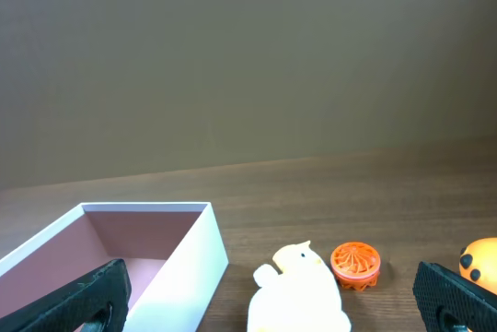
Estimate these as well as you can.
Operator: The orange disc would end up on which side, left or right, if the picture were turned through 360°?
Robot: right
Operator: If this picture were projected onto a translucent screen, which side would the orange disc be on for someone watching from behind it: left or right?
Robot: left
